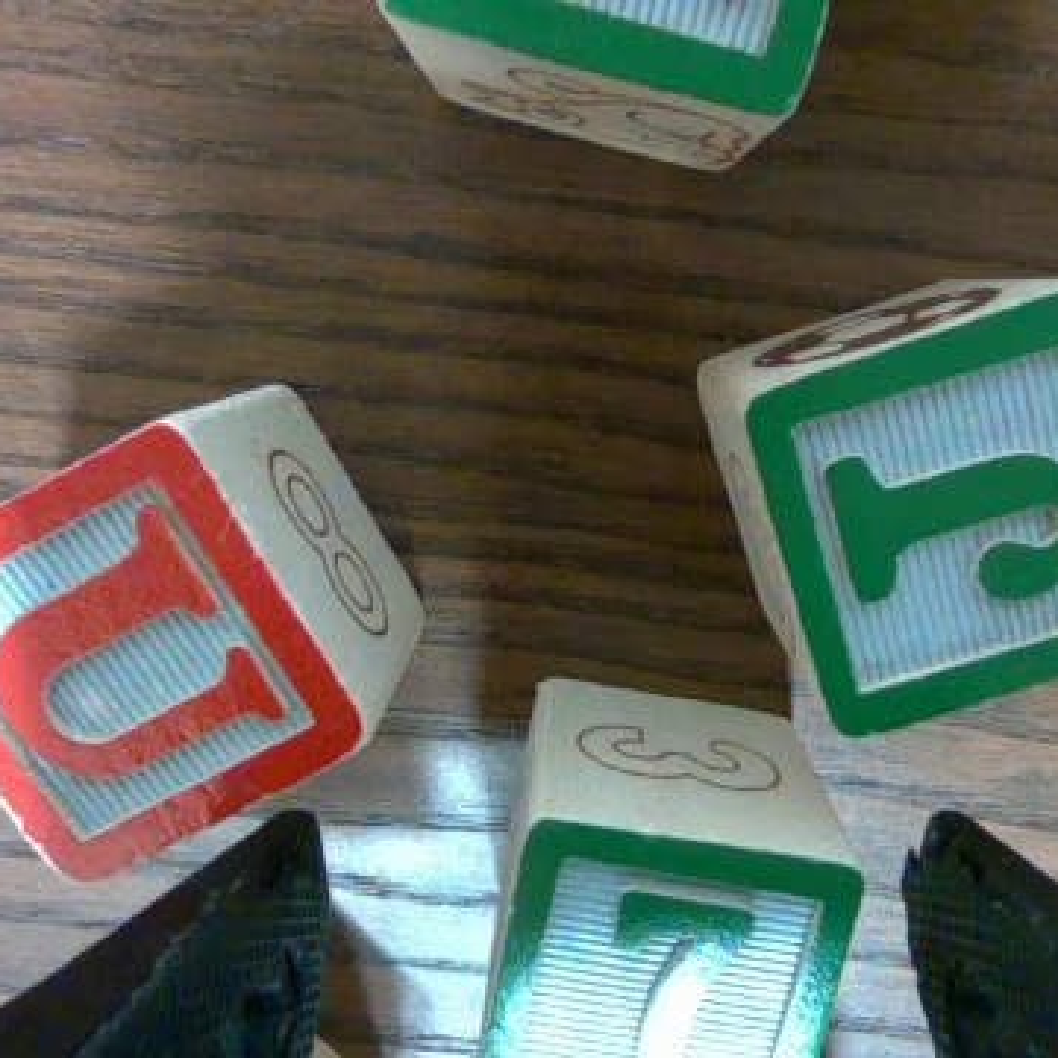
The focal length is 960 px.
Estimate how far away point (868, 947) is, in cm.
11.8
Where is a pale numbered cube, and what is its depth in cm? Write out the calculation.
Location: (148, 636)
Edge pixels: (66, 472), (246, 802)
Apparent size = √((246 - 66)² + (802 - 472)²) = 376 px
Actual size ≈ 2.9 cm
Depth = focal length × actual size / apparent size = 960 × 2.9 / 376 = 7.4 cm
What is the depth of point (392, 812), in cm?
11.1
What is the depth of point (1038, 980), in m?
0.065
